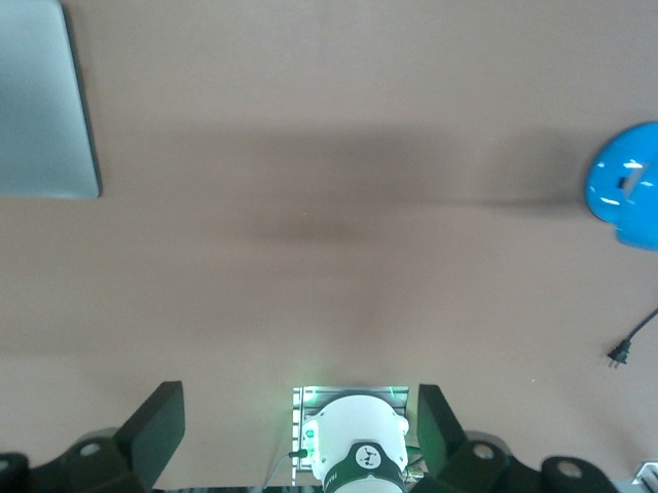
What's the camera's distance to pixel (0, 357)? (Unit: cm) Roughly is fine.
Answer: 60 cm
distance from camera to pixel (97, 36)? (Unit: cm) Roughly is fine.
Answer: 42 cm
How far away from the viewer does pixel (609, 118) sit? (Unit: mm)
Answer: 490 mm
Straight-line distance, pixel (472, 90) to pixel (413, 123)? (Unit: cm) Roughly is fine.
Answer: 8 cm
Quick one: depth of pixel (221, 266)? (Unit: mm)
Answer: 550 mm
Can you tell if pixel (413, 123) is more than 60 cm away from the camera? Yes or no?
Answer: no
